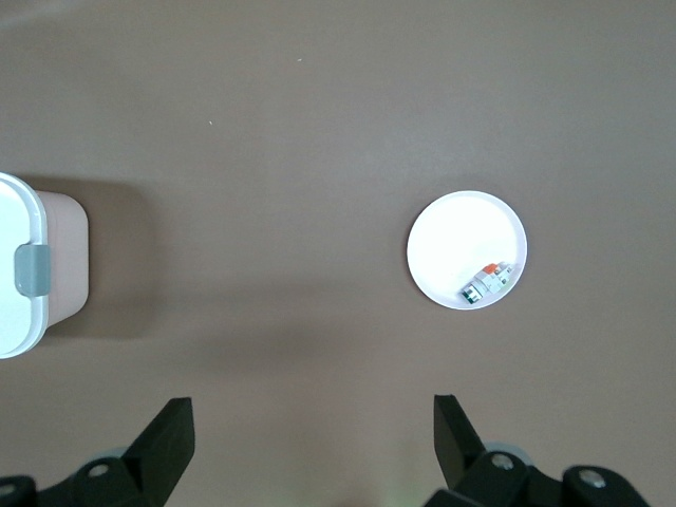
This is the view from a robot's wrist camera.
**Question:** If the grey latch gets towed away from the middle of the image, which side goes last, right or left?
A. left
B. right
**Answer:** B

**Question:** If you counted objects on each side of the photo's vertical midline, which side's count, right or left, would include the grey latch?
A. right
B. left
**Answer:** B

